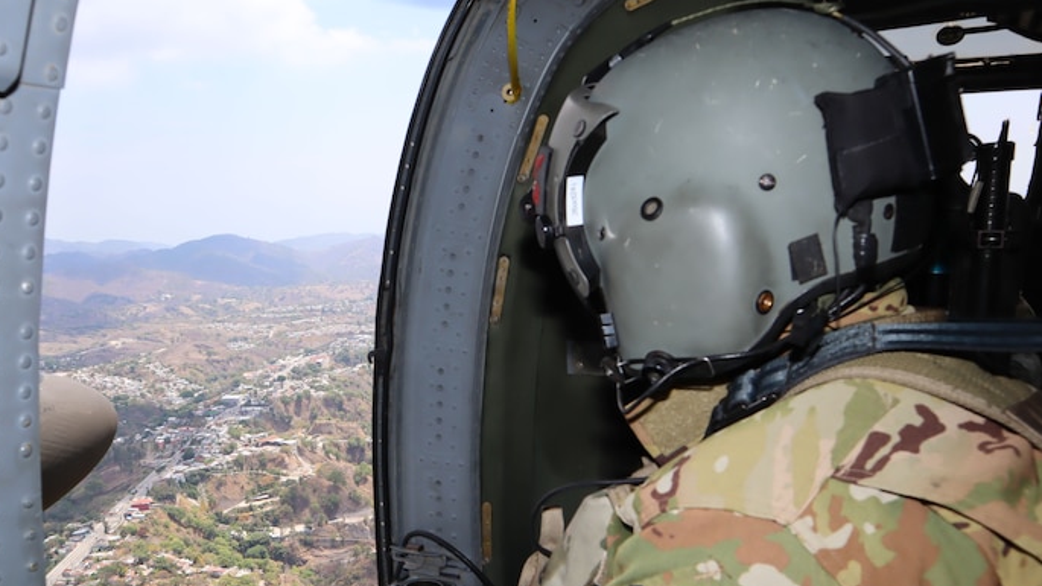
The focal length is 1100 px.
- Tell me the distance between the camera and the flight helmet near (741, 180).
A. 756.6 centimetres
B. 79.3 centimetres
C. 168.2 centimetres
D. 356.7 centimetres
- B.
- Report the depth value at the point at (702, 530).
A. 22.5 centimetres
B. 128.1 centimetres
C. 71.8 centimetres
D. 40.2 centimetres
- C.
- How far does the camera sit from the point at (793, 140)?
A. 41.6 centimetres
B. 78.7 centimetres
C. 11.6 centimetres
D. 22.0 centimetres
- B.
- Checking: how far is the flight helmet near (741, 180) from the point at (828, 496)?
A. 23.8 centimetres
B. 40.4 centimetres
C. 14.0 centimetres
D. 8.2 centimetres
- A.
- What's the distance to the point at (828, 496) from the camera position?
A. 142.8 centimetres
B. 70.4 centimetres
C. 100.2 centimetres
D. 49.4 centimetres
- B.
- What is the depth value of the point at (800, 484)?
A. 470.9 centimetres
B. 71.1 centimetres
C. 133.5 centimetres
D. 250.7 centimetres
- B.
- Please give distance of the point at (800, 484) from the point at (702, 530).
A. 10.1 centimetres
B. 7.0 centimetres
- B.
